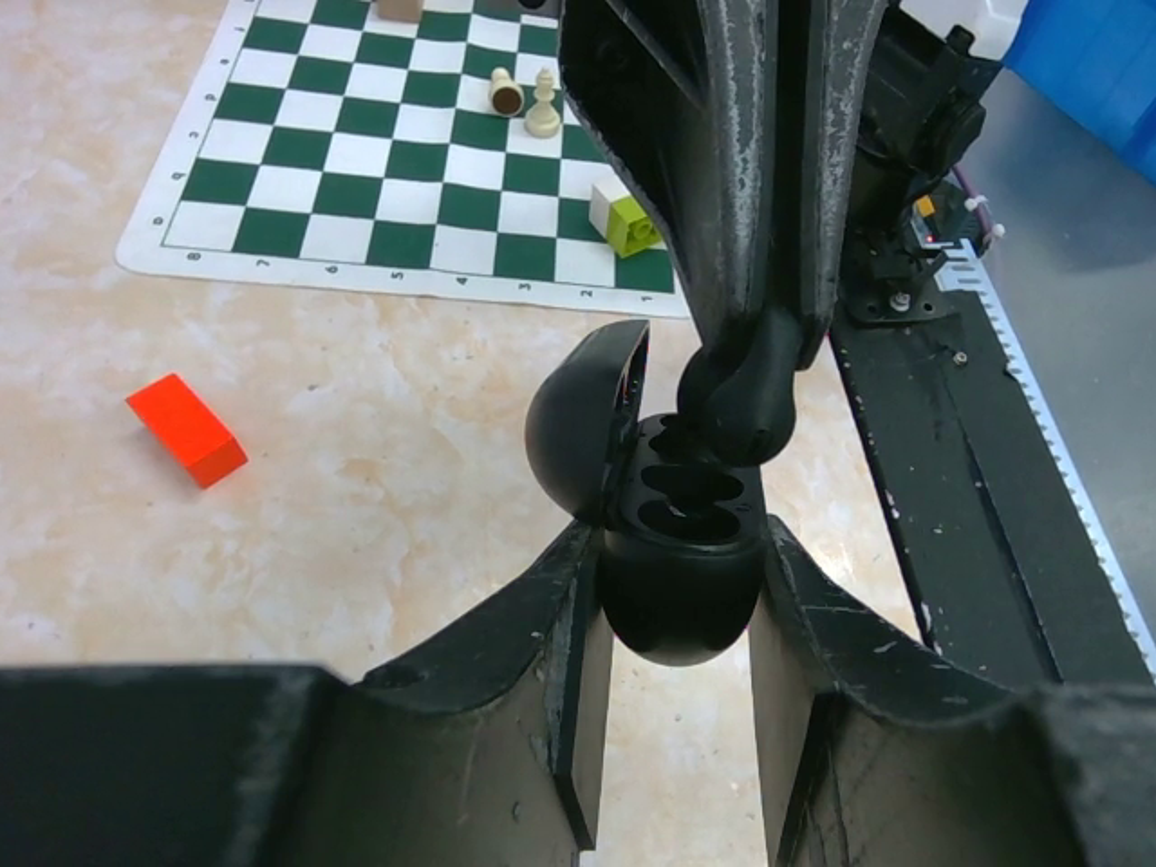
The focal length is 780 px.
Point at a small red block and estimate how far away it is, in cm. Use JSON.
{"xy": [167, 405], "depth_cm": 36.7}
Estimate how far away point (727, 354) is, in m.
0.110
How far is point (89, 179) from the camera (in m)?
0.456
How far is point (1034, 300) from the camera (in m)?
0.542
